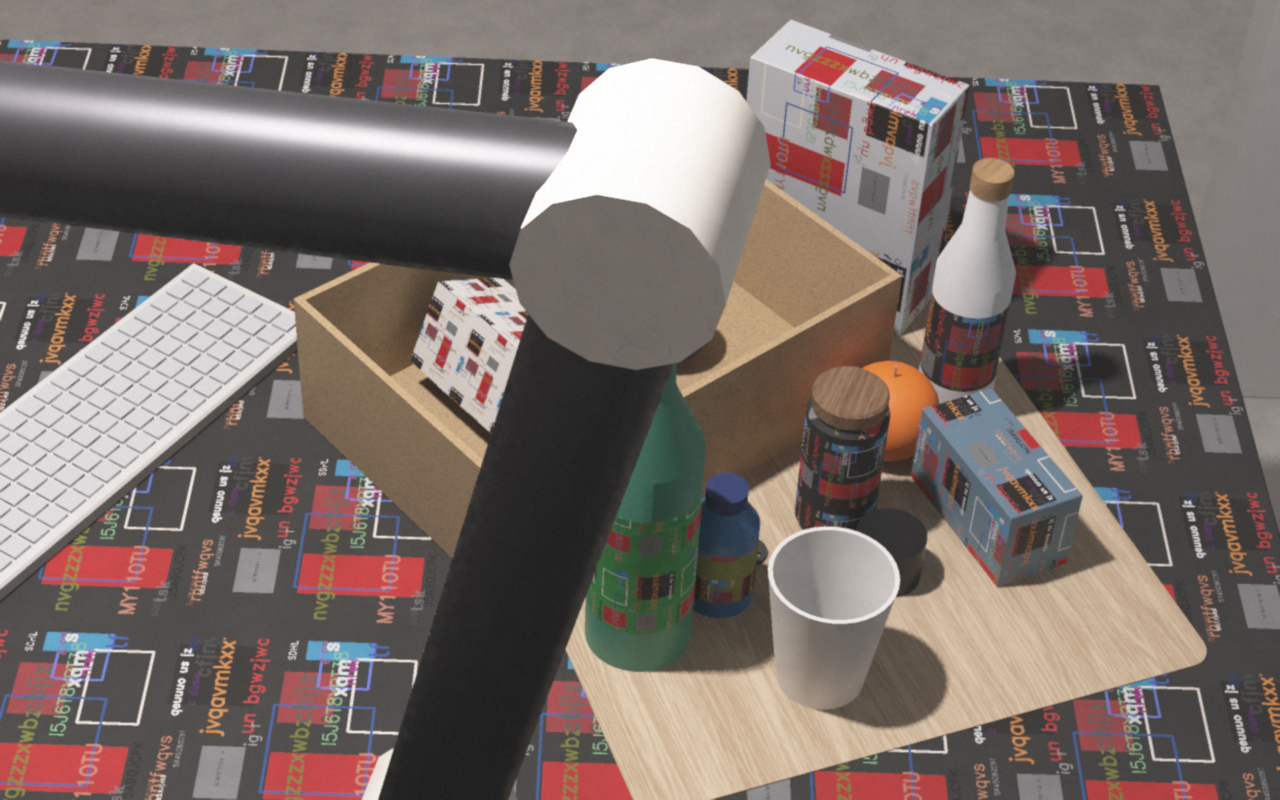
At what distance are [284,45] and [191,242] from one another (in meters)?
1.850

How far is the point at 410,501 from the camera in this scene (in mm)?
1682

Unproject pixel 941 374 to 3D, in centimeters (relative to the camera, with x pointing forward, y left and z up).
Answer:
(175.8, -23.3, 2.0)

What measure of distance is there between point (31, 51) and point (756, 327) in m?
0.759

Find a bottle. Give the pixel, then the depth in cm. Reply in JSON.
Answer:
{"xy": [726, 548], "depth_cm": 158.5}

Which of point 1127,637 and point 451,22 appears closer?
point 1127,637

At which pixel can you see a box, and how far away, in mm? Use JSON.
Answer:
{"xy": [863, 147], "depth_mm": 1773}

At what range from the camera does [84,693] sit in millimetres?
1562

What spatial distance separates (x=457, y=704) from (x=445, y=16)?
2.742m

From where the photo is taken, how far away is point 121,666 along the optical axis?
5.188 feet

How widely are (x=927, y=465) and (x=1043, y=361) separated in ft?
0.643

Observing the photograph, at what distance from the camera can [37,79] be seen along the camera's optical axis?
1.014m

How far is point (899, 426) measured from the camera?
1.712 m

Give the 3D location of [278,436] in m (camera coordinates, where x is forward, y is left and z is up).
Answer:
(1.756, 0.279, -0.028)

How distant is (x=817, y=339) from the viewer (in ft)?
5.599

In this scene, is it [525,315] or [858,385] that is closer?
[858,385]

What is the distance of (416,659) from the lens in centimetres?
159.6

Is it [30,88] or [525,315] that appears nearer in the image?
[30,88]

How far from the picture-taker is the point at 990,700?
158.7 cm
